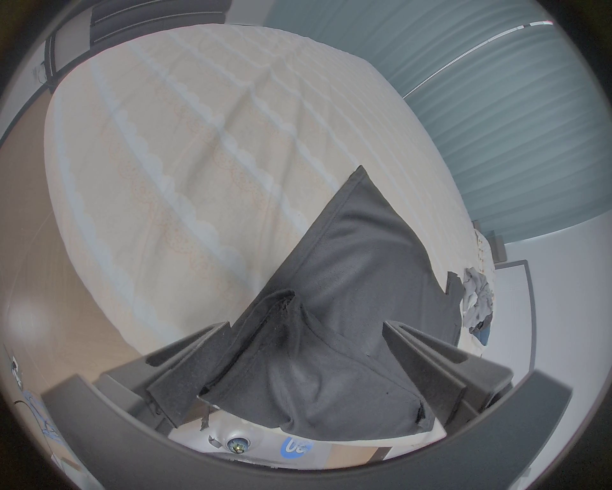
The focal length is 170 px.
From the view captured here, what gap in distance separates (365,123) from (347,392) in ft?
1.482

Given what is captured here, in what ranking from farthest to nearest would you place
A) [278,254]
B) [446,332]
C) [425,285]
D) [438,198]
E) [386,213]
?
[438,198] > [446,332] > [425,285] > [386,213] > [278,254]

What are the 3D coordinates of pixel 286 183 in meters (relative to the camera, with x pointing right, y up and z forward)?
(-0.019, 0.064, 0.164)

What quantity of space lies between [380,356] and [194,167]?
0.937ft

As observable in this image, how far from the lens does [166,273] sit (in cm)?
9.9

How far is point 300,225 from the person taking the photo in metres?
0.165

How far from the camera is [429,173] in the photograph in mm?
465

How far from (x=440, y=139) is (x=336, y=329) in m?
1.628

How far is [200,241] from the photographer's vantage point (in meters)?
0.116

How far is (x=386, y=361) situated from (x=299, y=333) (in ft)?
0.466

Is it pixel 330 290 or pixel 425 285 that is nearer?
pixel 330 290

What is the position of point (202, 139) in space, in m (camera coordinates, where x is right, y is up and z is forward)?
(-0.096, 0.099, 0.124)

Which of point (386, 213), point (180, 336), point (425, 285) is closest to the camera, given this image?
point (180, 336)

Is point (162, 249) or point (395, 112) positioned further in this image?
point (395, 112)

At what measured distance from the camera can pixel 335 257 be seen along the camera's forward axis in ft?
0.567

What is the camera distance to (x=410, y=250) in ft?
0.800

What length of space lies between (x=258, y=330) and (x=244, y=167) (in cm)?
14.5

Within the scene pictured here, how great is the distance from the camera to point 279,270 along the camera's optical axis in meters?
0.143

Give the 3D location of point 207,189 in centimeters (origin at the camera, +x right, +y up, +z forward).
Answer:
(-8.3, 4.8, 12.4)

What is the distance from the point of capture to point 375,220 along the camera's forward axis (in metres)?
0.209

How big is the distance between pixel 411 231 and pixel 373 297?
0.500 feet

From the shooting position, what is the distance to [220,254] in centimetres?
12.2

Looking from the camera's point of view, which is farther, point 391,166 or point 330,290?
point 391,166
